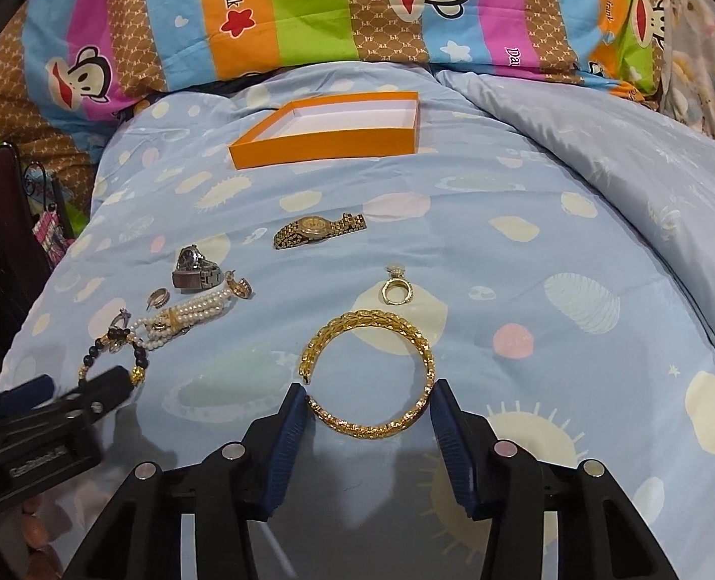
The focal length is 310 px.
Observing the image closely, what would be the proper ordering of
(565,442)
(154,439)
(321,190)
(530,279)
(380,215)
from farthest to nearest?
(321,190) > (380,215) > (530,279) > (154,439) > (565,442)

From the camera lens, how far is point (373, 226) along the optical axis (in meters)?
0.205

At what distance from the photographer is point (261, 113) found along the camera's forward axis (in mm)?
448

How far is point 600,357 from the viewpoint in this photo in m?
0.114

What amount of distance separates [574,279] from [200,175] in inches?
16.01

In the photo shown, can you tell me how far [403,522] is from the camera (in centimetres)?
8.7

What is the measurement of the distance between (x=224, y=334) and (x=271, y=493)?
0.109m

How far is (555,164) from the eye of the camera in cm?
26.1

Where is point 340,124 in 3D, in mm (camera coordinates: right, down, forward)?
(-25, -235, 397)

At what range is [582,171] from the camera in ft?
0.751

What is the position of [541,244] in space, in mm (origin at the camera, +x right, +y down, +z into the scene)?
(117, -32, 174)

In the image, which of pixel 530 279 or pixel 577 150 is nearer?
pixel 530 279

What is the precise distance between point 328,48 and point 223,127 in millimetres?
260

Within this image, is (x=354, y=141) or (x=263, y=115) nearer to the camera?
(x=354, y=141)

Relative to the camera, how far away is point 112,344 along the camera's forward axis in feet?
0.548

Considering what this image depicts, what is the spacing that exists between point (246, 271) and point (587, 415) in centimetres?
20.3

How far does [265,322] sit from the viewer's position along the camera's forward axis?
15.9cm

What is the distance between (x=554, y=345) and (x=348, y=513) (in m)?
0.117

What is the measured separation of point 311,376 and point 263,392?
0.078 ft

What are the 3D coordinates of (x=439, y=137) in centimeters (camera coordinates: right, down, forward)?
(9.2, -17.7, 32.1)

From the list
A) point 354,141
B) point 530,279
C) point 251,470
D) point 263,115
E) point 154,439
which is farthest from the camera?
point 263,115

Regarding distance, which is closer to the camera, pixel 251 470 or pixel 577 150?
pixel 251 470

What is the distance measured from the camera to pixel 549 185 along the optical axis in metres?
0.228
